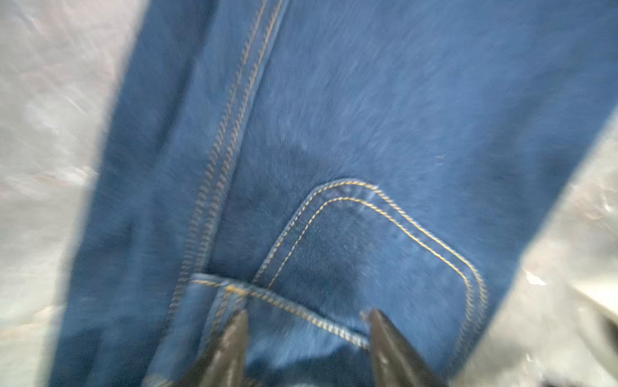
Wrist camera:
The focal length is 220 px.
Q1. is the denim at (344, 152) more right than the gripper fingers
Yes or no?
A1. Yes.

Q2. is the stitched pocket at (338, 229) more right than the gripper fingers
Yes or no?
A2. Yes.

Q3. 0.03 m forward along the gripper axis — would that still leave it short of the stitched pocket at (338, 229)? Yes or no?
A3. Yes.

Q4. Is the denim at (344, 152) still farther away than 0.1 m along the line the tool tip is pointing? Yes or no?
A4. No.

